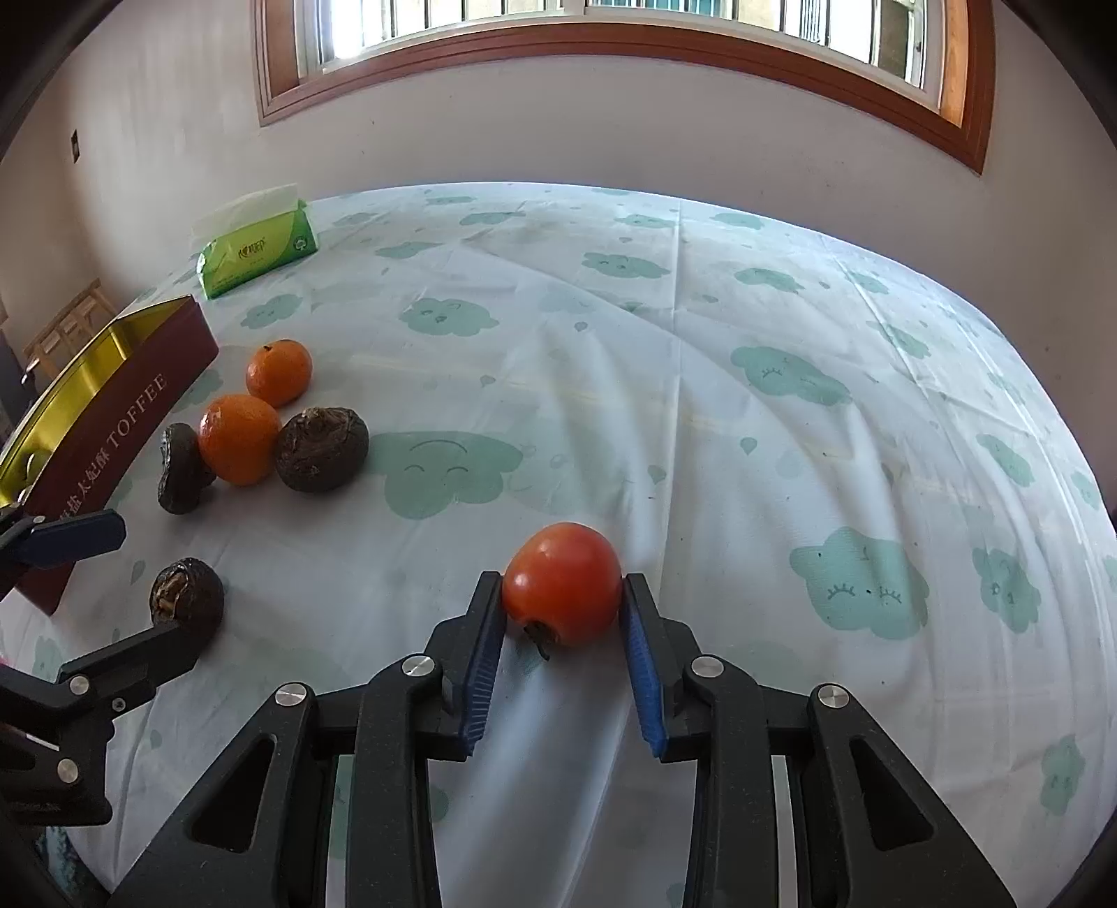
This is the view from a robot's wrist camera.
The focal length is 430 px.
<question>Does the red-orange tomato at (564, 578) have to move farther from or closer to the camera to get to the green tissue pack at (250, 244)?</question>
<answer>Farther.</answer>
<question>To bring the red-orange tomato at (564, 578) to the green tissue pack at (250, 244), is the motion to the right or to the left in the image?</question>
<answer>Left.</answer>
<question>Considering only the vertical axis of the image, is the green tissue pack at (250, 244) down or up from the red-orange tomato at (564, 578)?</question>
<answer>Up.</answer>
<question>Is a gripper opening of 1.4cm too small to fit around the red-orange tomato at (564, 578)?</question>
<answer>Yes.</answer>
